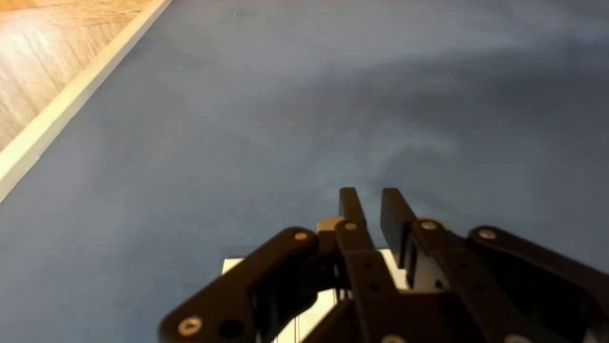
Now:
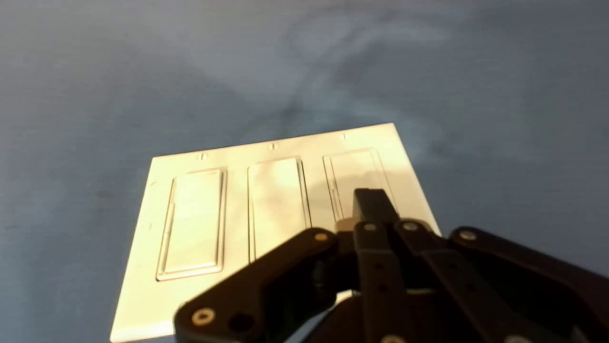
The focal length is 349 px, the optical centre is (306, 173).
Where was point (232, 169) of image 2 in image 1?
hidden
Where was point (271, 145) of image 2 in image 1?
hidden
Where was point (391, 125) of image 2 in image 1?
hidden
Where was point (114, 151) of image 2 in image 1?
[195, 248]
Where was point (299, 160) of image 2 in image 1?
hidden
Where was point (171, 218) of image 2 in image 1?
hidden
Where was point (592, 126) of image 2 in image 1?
hidden
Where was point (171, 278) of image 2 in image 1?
out of view
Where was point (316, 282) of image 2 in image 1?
on the gripper
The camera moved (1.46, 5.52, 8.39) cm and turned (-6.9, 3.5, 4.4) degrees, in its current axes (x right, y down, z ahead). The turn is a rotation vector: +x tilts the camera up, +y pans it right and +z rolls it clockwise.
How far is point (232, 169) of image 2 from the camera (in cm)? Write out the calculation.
Match in image 1: hidden, so can't triangulate
Depth ~ 21.4 cm
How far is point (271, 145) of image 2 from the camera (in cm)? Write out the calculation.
Match in image 1: hidden, so can't triangulate
Depth ~ 22.8 cm
